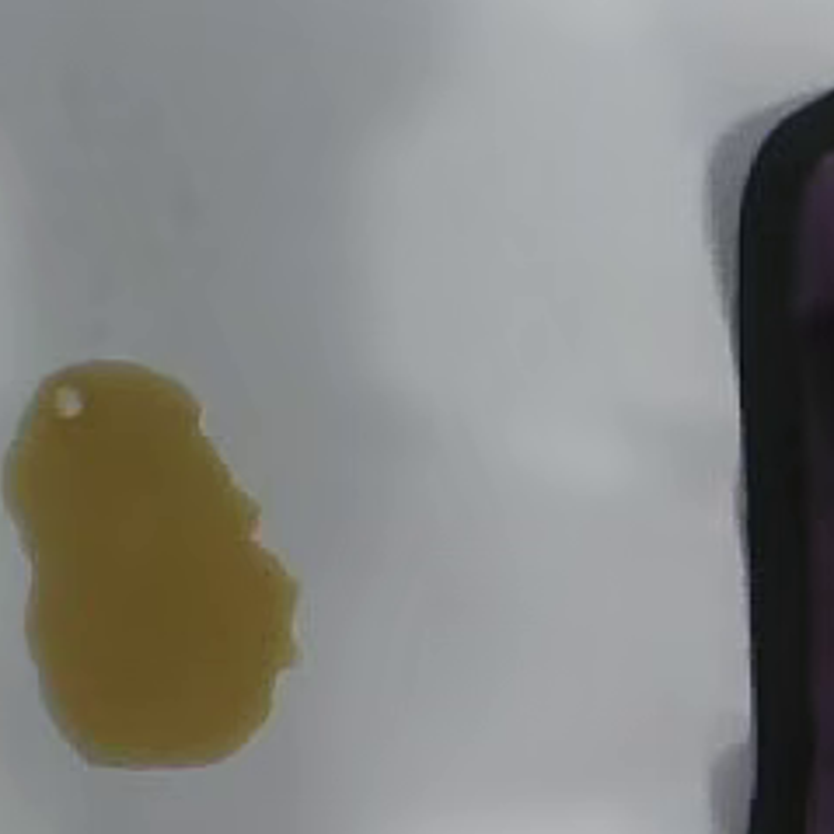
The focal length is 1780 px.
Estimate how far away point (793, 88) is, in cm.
27.9
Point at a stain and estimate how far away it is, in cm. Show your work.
Pixel: (162, 615)
Endpoints: (122, 365), (185, 765)
Size in the image = √((185 - 122)² + (765 - 365)²) = 405 px
Actual size ≈ 7.0 cm
Depth = focal length × actual size / size in the image = 1780 × 7.0 / 405 = 30.8 cm
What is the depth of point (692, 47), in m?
0.283
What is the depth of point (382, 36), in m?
0.298
